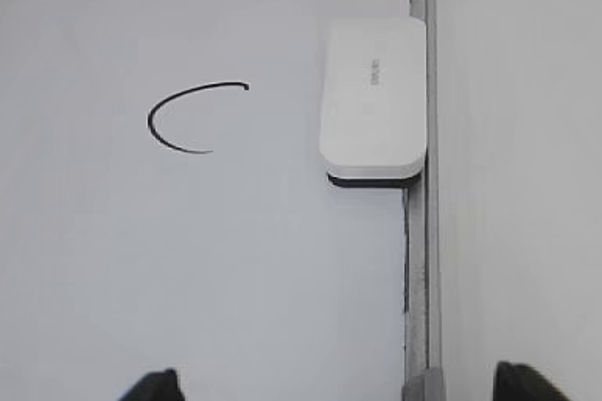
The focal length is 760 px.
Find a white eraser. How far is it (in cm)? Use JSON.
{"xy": [374, 111], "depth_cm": 43.8}
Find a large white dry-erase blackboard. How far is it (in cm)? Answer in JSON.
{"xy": [45, 246], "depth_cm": 42.1}
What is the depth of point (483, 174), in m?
0.449
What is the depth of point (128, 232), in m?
0.425
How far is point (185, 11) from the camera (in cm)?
54.7
